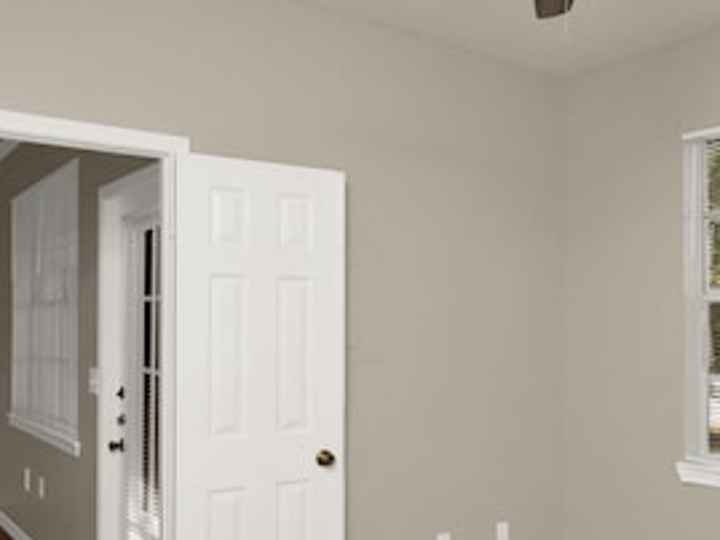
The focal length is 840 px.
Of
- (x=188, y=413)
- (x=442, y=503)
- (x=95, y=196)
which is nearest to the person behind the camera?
(x=188, y=413)

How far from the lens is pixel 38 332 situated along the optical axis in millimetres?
5681

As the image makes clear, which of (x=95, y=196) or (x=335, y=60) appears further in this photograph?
(x=95, y=196)

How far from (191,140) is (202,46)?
1.20 ft

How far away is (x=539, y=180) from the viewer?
13.9 ft

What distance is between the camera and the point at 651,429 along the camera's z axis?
3783mm

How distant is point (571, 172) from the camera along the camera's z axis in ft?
14.1

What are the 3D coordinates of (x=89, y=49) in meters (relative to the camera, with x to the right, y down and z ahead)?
(-0.91, -0.76, 3.14)

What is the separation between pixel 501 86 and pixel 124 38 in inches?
70.8

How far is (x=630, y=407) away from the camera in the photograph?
3902 millimetres

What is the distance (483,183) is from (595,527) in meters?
1.81

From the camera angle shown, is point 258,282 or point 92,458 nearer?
point 258,282

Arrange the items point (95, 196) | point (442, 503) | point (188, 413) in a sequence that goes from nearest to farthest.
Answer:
1. point (188, 413)
2. point (442, 503)
3. point (95, 196)

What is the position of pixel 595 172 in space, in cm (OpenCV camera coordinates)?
(120, -49, 415)

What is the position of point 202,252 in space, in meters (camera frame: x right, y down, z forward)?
(-0.56, -0.06, 3.24)

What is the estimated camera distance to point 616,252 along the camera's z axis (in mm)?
4005

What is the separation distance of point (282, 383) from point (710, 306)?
1922mm

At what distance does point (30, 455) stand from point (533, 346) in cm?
344

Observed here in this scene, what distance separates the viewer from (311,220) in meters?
3.46

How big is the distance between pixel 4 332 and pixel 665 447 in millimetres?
4918

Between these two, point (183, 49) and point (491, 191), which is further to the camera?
point (491, 191)

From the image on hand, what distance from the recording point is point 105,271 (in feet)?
14.4

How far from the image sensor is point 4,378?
6593 mm
